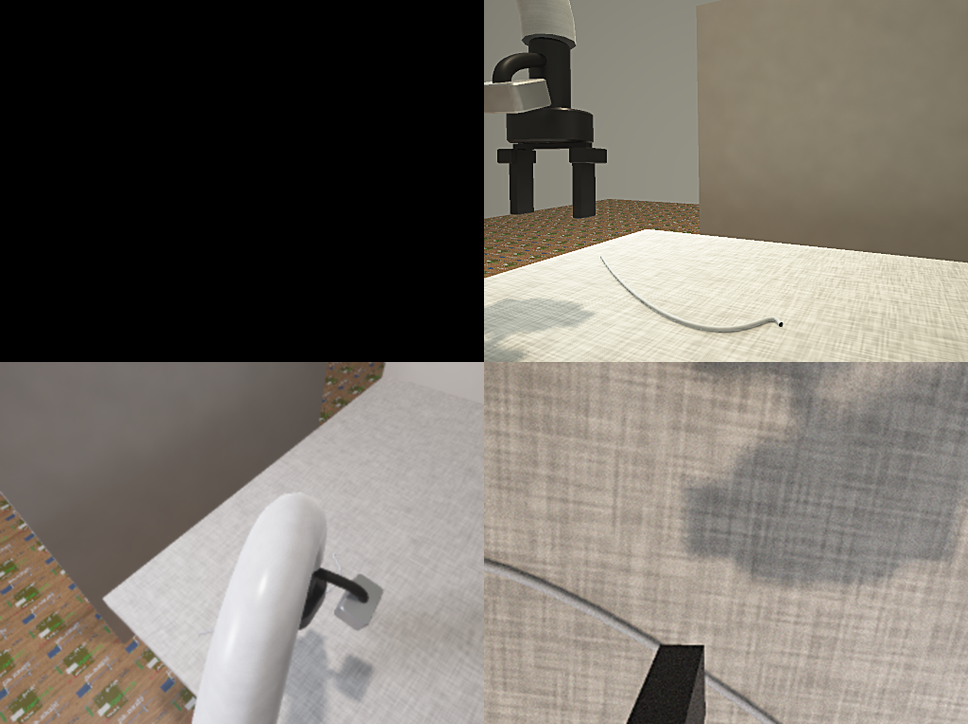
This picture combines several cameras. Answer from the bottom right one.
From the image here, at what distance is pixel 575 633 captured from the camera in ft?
0.748

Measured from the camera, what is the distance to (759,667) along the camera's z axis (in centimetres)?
22.5

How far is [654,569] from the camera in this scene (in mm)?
216

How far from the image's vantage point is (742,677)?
227 millimetres

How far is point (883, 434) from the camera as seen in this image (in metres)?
0.191

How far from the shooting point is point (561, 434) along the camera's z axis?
0.203 m

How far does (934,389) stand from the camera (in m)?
0.184
